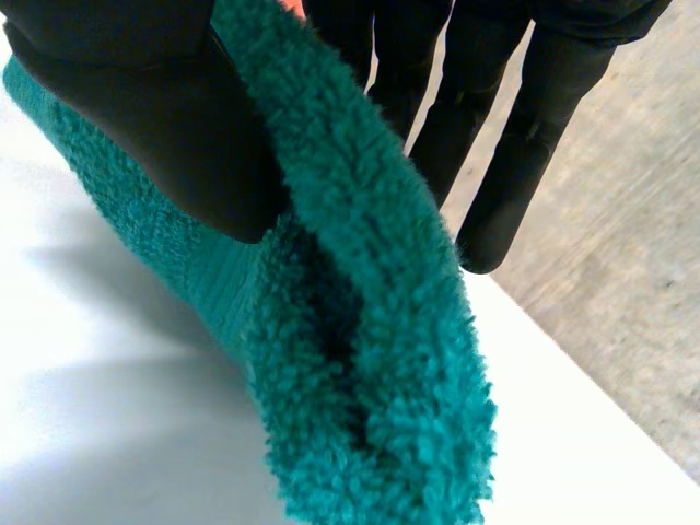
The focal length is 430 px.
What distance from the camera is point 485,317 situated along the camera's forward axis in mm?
491

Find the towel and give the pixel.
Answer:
(372, 361)
